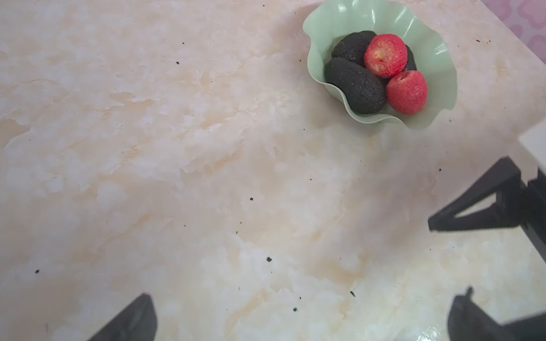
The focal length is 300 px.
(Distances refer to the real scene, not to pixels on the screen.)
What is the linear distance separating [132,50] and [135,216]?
209 millimetres

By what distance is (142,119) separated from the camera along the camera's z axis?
36.8 centimetres

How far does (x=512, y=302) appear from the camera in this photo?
1.146 feet

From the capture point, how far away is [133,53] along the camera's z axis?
0.40 metres

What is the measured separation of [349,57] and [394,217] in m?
0.21

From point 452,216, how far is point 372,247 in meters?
0.12

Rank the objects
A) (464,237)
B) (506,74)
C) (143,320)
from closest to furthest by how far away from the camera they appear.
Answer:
1. (143,320)
2. (464,237)
3. (506,74)

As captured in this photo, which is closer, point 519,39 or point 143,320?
point 143,320

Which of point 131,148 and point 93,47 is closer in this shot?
point 131,148

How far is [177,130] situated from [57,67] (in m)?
0.16

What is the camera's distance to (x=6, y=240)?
0.30 m

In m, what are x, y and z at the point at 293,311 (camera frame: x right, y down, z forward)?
(0.023, 0.128, 0.314)

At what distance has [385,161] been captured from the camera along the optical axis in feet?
1.30

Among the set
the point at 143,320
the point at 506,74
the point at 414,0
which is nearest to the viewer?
the point at 143,320

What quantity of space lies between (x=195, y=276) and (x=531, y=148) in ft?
0.94

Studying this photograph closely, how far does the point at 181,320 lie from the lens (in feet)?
0.98

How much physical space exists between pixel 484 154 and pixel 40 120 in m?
0.57

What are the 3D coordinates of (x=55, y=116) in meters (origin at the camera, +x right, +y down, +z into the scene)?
(-0.236, -0.058, 0.353)

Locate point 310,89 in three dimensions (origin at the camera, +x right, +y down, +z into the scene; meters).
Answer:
(0.055, -0.110, 0.424)

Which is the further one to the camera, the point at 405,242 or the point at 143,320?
the point at 405,242

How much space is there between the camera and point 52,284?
0.969 ft

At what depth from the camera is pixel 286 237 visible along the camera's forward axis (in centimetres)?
34.0

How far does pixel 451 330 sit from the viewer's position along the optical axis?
0.09 meters
